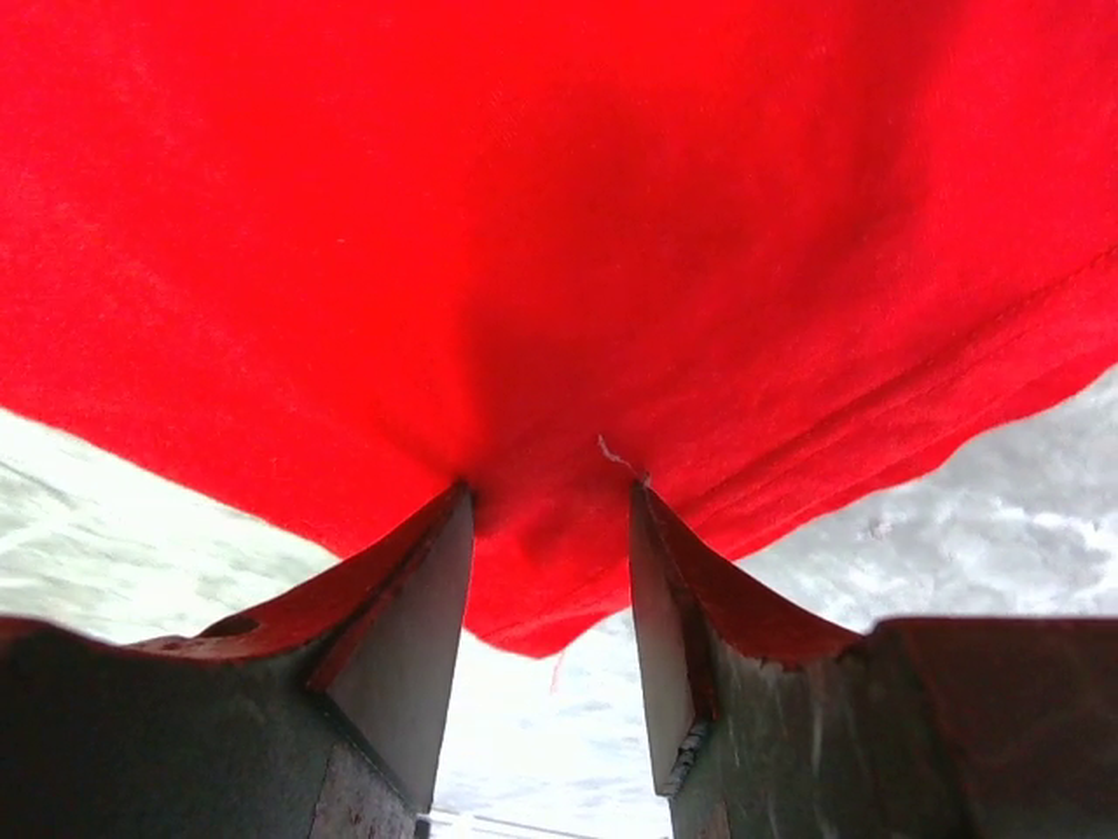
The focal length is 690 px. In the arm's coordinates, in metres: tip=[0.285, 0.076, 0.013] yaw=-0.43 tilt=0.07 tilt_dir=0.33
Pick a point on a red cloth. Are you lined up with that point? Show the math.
Red cloth: pixel (343, 257)
Going straight down, the gripper lands at: (547, 493)
Error right in the image ≈ -0.031 m
Error up in the image ≈ 0.060 m
Image right, in the arm's axes = (cos(yaw), sin(yaw)) = (cos(-0.43), sin(-0.43)) = (0.909, -0.417)
Image up, in the arm's axes = (-sin(yaw), cos(yaw)) = (0.417, 0.909)
Move = error right * image right + error up * image up = -0.031 * (0.909, -0.417) + 0.060 * (0.417, 0.909) = (-0.003, 0.067) m
Target = tip + move = (0.285, 0.076) + (-0.003, 0.067) = (0.282, 0.143) m
Length of the move = sqrt((-0.003)^2 + 0.067^2) = 0.067 m
Lined up (within 0.02 m)? 0.067 >= 0.02, so no
